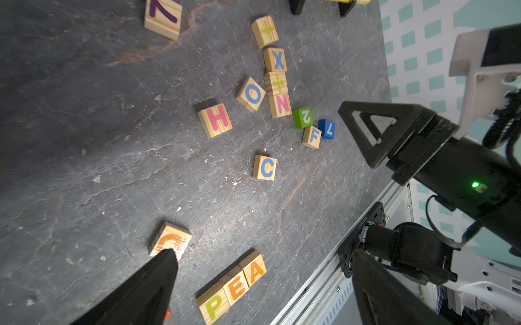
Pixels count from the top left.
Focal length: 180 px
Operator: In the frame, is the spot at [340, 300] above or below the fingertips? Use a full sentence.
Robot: The spot at [340, 300] appears below the fingertips in the frame.
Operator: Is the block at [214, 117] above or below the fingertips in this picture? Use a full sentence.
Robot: The block at [214, 117] appears above the fingertips in the picture.
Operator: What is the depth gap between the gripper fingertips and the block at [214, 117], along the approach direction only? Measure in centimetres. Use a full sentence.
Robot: The forward distance from the fingertips along the tool axis to the block at [214, 117] is 14.3 centimetres.
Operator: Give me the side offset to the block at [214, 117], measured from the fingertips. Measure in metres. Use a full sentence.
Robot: The left/right displacement of the block at [214, 117] relative to the tool tip is 0.055 metres to the left.
